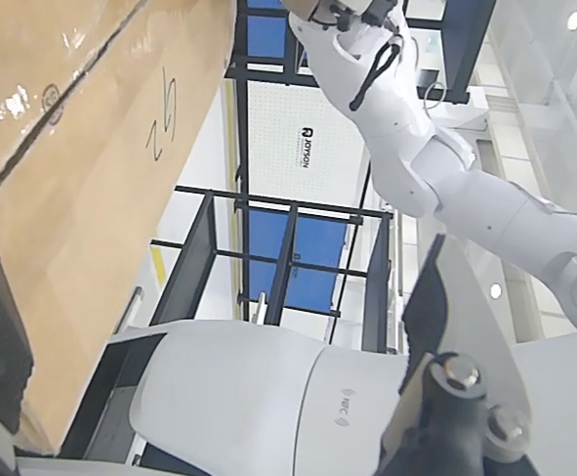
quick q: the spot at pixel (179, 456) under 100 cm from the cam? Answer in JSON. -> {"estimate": true}
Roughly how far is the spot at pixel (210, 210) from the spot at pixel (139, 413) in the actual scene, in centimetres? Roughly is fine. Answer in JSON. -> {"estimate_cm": 135}
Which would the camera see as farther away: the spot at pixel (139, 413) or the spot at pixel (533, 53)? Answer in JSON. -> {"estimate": "spot at pixel (533, 53)"}
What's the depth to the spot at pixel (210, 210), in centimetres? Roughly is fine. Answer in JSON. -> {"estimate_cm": 182}
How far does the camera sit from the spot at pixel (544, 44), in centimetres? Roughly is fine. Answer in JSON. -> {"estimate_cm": 567}
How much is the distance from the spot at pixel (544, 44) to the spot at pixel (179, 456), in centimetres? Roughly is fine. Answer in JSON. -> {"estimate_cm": 647}
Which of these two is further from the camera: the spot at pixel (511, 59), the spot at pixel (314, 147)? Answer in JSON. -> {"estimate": "spot at pixel (511, 59)"}
